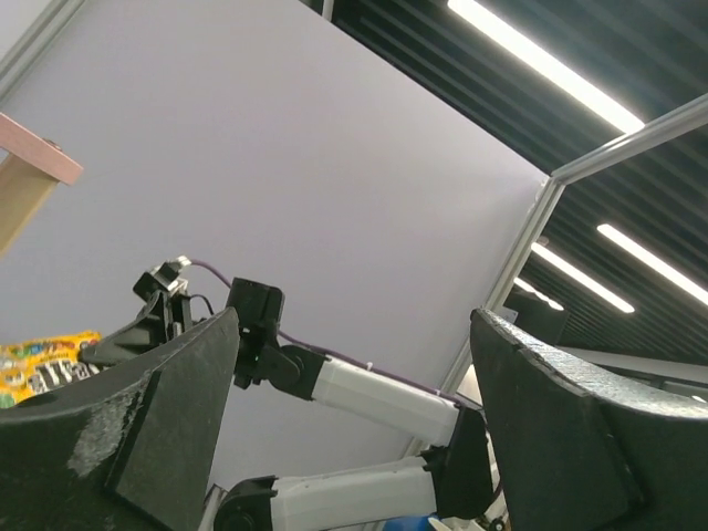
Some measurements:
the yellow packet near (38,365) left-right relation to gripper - Left
